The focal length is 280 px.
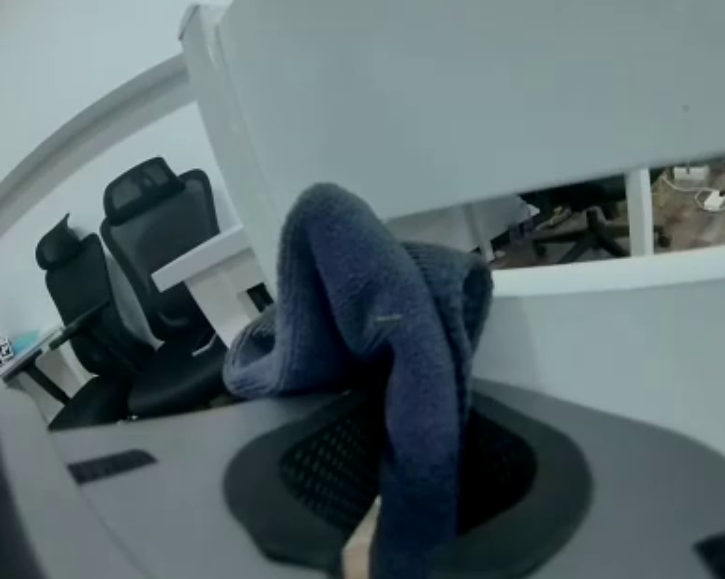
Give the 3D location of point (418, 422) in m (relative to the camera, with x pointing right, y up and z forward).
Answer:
(0.012, -0.030, 0.062)

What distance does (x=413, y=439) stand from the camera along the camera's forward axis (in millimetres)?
63

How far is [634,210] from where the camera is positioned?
475mm

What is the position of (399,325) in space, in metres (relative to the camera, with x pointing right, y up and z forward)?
(0.008, -0.008, 0.060)

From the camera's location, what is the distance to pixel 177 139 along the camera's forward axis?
107.3cm

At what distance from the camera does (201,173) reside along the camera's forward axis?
1059mm

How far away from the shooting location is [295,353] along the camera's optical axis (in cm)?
7.3

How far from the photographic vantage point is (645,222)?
18.19 inches

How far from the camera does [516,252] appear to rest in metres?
1.351

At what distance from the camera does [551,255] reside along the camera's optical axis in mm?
1178

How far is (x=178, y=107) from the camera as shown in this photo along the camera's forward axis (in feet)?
3.345

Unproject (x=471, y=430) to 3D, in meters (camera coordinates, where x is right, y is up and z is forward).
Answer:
(0.025, -0.035, 0.063)
